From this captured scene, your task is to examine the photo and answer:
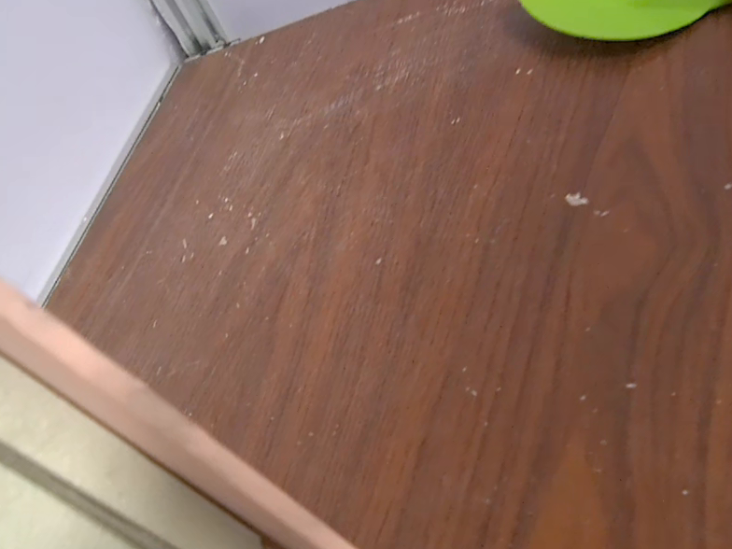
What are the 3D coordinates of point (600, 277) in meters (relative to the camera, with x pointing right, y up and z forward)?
(0.089, -0.004, 0.261)

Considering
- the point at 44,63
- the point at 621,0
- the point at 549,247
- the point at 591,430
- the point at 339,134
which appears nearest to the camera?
the point at 591,430

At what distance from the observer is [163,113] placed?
1.708 feet

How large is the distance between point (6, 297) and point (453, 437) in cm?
18.9

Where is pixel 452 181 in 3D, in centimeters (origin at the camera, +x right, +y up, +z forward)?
(4.0, 4.0, 32.8)

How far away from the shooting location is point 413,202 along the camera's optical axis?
33.1 centimetres

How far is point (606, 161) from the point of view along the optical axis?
11.70 inches

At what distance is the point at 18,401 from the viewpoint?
0.266 feet

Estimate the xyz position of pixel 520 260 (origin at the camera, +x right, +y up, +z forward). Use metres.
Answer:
(0.063, 0.003, 0.281)

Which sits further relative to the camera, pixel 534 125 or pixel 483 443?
pixel 534 125

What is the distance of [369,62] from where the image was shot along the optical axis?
431mm

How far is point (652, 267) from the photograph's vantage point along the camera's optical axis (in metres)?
0.256

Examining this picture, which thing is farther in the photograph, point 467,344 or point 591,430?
point 467,344

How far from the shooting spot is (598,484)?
0.211 metres

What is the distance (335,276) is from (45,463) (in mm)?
240

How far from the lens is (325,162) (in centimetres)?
38.3

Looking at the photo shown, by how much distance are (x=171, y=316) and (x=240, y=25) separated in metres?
0.329

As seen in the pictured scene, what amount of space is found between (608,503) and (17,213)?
44.4 centimetres

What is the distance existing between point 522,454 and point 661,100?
6.62 inches

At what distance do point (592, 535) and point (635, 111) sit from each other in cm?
18.4

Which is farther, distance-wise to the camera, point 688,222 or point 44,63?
point 44,63

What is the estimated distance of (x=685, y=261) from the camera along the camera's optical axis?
252 millimetres

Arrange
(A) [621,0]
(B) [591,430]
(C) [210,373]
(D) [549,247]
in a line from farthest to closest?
(A) [621,0], (C) [210,373], (D) [549,247], (B) [591,430]
